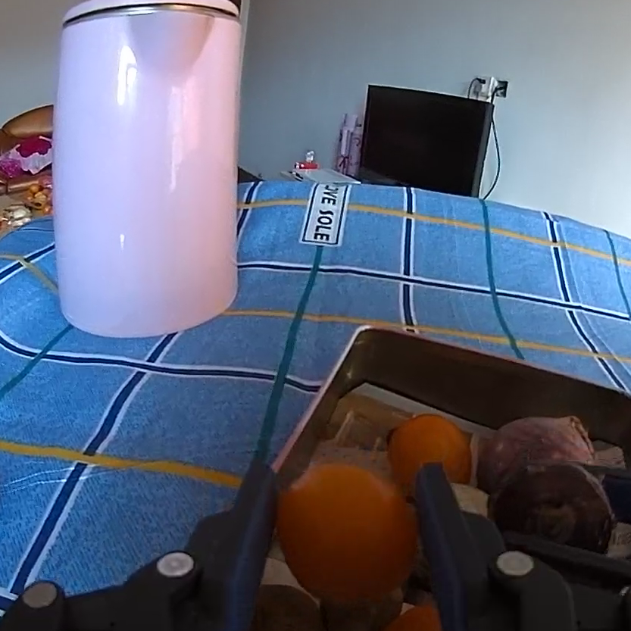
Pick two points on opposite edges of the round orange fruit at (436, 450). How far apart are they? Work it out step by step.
True size: about 3.4 cm
Opposite edges: (389, 459), (469, 444)
Size in the image = sqrt((469 - 389)^2 + (459 - 444)^2) = 81 px
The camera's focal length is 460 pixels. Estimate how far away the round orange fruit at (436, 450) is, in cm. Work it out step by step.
Depth = focal length * true size / size in the image = 460 * 3.4 / 81 = 19.3 cm
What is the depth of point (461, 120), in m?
1.519
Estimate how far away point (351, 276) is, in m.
0.378
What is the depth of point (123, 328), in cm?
27.2
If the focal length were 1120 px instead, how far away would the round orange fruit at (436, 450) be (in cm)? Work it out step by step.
Depth = focal length * true size / size in the image = 1120 * 3.4 / 81 = 47.0 cm
